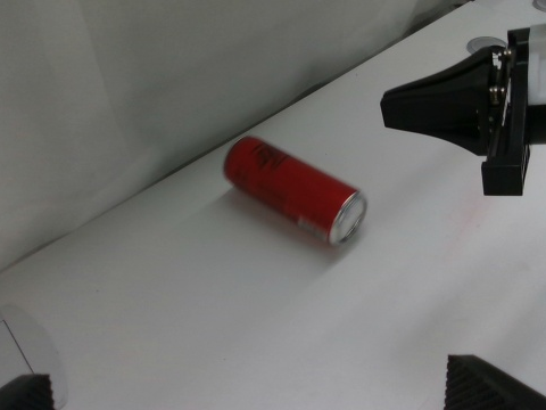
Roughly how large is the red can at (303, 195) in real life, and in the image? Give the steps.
Real size ≈ 13.8 cm
Opposite edges: (226, 156), (358, 224)
Size in the image = sqrt((358 - 226)^2 + (224 - 156)^2) = 148 px
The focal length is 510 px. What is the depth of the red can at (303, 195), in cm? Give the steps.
Distance = focal length * real size / size in the image = 510 * 13.8 / 148 = 47.6 cm
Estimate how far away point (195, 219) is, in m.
0.50
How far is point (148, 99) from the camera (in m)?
0.49
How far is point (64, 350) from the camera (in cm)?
43.3
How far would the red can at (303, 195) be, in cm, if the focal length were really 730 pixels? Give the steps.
Distance = focal length * real size / size in the image = 730 * 13.8 / 148 = 68.1 cm
